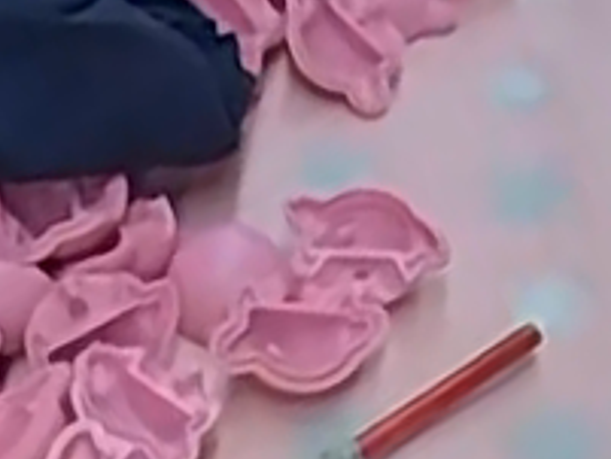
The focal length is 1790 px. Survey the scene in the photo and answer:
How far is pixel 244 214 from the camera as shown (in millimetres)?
413

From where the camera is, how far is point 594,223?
414 mm

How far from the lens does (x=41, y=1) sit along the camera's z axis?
1.249 feet

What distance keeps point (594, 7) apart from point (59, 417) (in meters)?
0.19

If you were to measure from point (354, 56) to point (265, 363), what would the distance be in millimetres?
103

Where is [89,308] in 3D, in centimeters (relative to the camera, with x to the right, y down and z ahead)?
(-4.5, 1.6, 37.4)

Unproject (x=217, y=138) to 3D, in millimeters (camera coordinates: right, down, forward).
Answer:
(-20, -21, 404)

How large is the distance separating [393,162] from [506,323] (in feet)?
0.18

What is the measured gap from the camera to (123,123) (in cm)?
39.0

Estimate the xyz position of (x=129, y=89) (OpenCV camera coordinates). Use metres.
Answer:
(-0.038, -0.030, 0.388)

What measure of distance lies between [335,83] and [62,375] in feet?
0.39

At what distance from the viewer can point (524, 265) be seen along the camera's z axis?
15.90 inches

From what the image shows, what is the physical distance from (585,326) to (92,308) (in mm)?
106

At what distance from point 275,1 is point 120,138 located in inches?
2.79

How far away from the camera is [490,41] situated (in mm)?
458

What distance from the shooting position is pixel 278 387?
0.37 meters

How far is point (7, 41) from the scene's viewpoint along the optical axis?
374mm

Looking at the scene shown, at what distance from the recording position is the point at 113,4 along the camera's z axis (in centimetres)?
39.2
